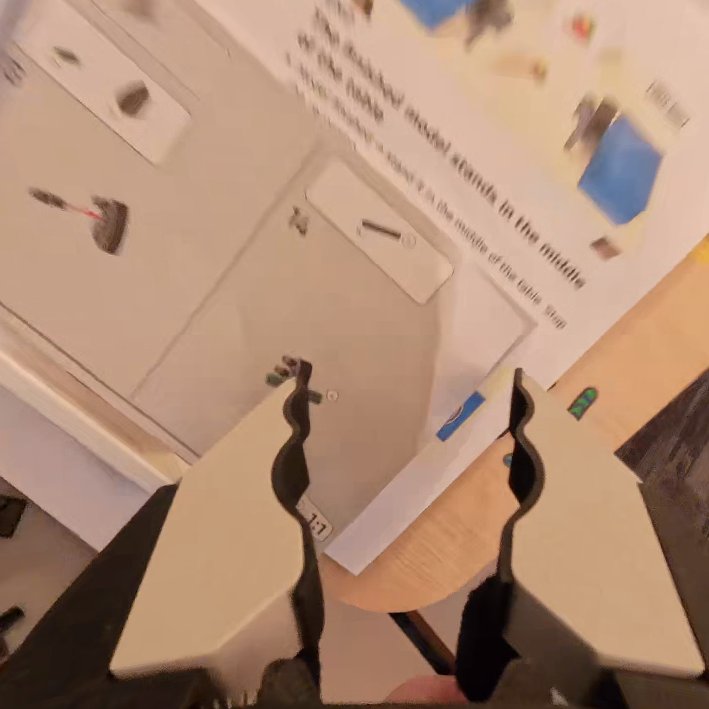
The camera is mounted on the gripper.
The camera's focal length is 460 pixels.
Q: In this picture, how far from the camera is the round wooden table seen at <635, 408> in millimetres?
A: 161
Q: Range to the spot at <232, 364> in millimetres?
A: 175
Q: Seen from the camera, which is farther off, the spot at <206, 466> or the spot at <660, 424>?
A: spot at <660, 424>
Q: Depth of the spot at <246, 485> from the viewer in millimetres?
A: 89
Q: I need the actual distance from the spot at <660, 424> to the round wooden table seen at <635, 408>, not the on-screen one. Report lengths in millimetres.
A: 1800
